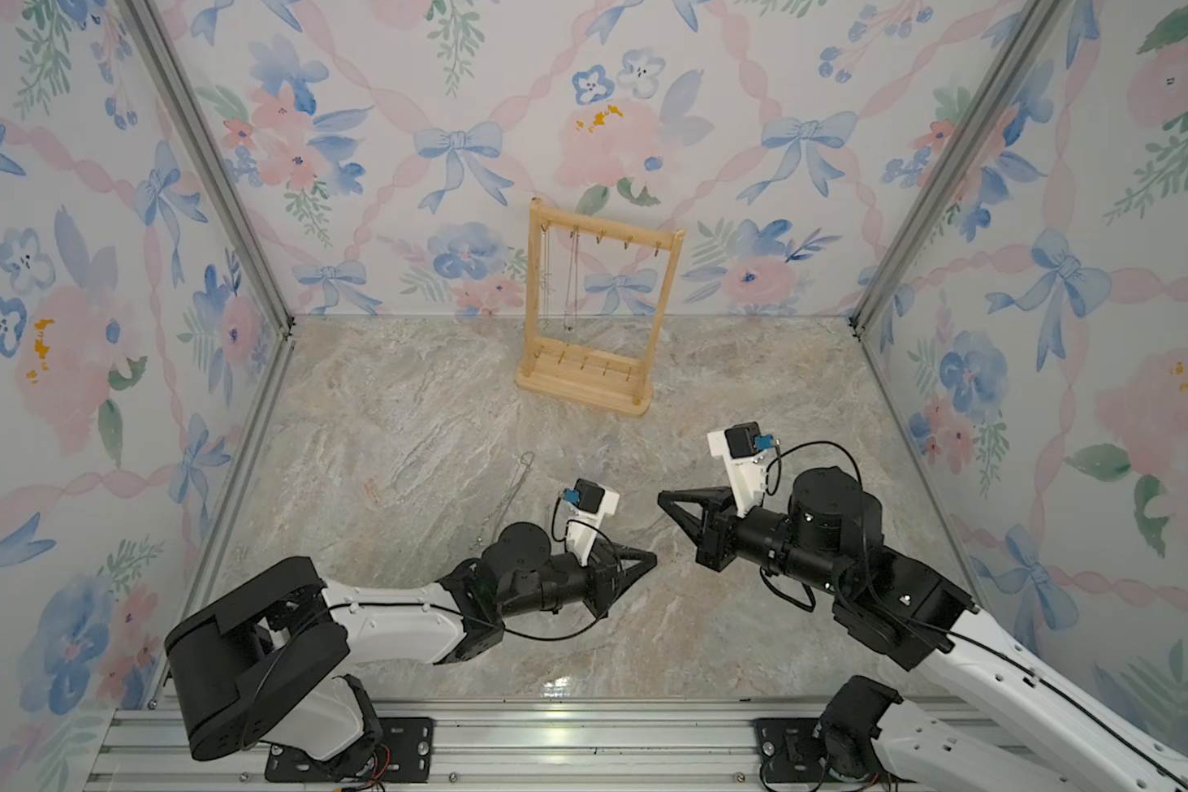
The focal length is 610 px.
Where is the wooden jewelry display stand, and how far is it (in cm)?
(561, 371), 110.7 cm
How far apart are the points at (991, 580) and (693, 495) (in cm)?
60.6
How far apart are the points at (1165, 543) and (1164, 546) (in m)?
0.004
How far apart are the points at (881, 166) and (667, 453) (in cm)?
59.9
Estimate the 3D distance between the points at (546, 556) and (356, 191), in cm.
73.4
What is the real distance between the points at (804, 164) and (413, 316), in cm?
77.0
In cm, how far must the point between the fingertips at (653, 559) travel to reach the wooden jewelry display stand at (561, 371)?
43.9
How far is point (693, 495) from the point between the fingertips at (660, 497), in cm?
5.3
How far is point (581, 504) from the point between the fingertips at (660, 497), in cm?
9.4
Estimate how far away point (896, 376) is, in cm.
118.9
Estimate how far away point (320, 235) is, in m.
1.118
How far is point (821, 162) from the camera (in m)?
1.006
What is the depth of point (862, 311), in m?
1.237
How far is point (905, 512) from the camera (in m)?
0.971
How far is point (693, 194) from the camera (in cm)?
105.5
